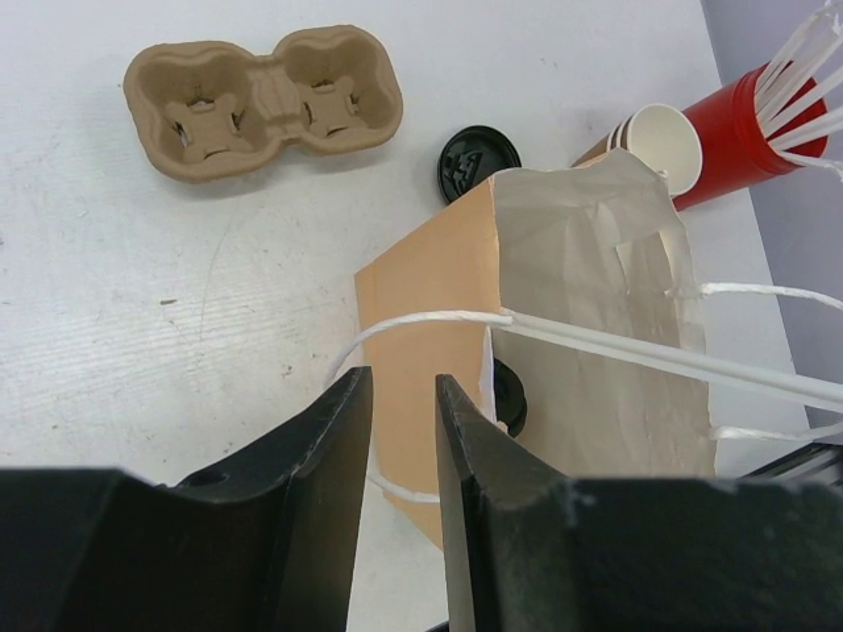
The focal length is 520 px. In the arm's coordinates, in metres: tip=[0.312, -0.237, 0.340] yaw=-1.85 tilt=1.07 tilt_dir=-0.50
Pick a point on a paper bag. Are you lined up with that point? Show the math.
Paper bag: at (577, 246)
Spot straight below the gripper: (279, 388)
Offset right in the image ≈ 0.172 m
Offset up in the image ≈ 0.097 m
Image right, in the arm's axes = (cos(yaw), sin(yaw)) = (cos(-1.85), sin(-1.85)) = (-0.276, -0.961)
Image up, in the arm's axes = (-sin(yaw), cos(yaw)) = (0.961, -0.276)
Move = offset right × image right + offset up × image up = 0.172 × (-0.276, -0.961) + 0.097 × (0.961, -0.276) = (0.046, -0.192) m
Goal = tip + move = (0.312, -0.237) + (0.046, -0.192) = (0.358, -0.429) m
Length of the move = √(0.046² + (-0.192)²) = 0.197 m
Lined up (within 0.02 m)? 0.197 ≥ 0.02, so no
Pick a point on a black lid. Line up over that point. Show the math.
Black lid: at (478, 152)
Spot straight below the gripper: (279, 388)
Offset right in the image ≈ 0.179 m
Offset up in the image ≈ 0.239 m
Image right, in the arm's axes = (cos(yaw), sin(yaw)) = (cos(-1.85), sin(-1.85)) = (-0.276, -0.961)
Image up, in the arm's axes = (-sin(yaw), cos(yaw)) = (0.961, -0.276)
Move = offset right × image right + offset up × image up = 0.179 × (-0.276, -0.961) + 0.239 × (0.961, -0.276) = (0.180, -0.238) m
Goal = tip + move = (0.312, -0.237) + (0.180, -0.238) = (0.492, -0.475) m
Length of the move = √(0.180² + (-0.238)²) = 0.298 m
Lined up to begin with (within 0.02 m)? 0.298 ≥ 0.02, so no
